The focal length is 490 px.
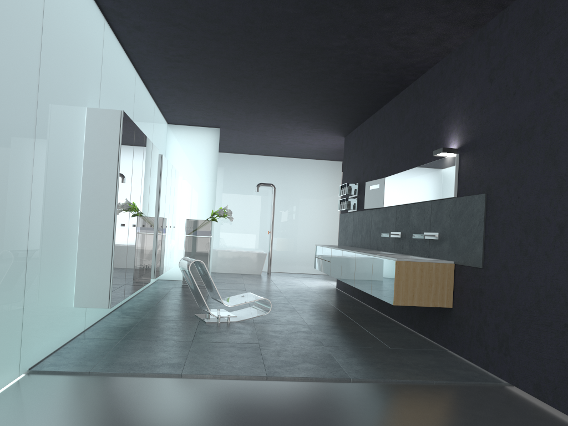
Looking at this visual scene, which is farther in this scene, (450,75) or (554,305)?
(450,75)

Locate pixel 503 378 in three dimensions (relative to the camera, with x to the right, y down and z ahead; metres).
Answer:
(2.13, 1.50, 4.77)

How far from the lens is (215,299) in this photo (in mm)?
7206

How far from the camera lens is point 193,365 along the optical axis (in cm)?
469

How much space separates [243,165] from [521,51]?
11.7 meters

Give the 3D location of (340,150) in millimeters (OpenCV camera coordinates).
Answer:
(1642, -2128, 14201)

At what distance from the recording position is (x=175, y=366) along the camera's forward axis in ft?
15.1

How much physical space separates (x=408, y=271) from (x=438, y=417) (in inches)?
91.7

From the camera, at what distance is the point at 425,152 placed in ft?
23.2

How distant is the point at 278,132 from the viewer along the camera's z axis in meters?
12.3

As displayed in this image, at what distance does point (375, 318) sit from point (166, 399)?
4.92 m

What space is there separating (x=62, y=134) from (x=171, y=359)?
243 centimetres

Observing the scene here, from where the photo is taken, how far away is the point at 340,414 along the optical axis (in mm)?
3688

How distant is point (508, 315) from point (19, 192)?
4.49 m

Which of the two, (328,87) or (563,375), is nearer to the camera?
(563,375)

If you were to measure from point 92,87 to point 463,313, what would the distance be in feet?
16.3

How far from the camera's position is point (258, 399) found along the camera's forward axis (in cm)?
390

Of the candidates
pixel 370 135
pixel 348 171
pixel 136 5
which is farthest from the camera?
pixel 348 171

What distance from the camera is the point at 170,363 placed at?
15.5 ft

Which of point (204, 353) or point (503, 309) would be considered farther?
point (204, 353)

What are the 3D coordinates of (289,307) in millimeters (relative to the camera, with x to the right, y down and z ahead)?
(94, 1478, 8727)

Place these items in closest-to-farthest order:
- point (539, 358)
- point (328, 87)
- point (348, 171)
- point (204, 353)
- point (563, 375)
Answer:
1. point (563, 375)
2. point (539, 358)
3. point (204, 353)
4. point (328, 87)
5. point (348, 171)

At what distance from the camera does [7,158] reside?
143 inches
